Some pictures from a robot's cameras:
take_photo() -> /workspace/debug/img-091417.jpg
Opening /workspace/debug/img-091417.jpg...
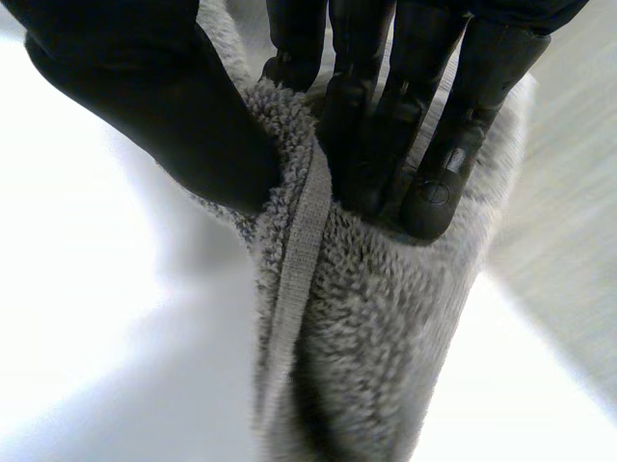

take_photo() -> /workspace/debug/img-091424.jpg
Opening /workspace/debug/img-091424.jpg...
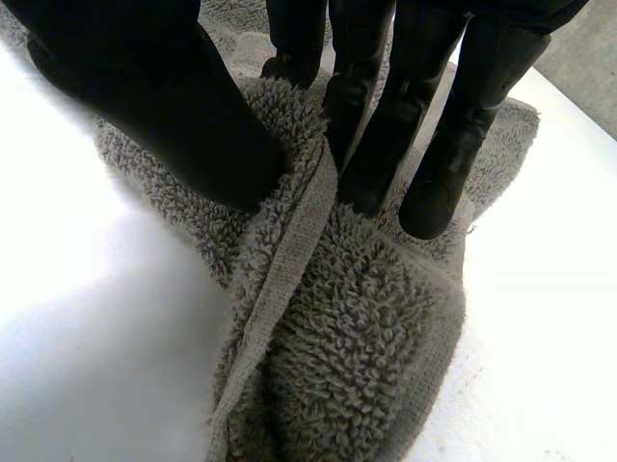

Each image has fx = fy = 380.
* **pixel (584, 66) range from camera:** 0.55 m
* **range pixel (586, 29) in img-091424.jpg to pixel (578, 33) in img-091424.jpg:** 0.01 m
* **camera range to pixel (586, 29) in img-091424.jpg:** 0.54 m
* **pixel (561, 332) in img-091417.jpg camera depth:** 0.57 m
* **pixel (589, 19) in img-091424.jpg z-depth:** 0.54 m
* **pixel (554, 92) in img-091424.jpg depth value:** 0.56 m
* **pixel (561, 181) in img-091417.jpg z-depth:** 0.55 m
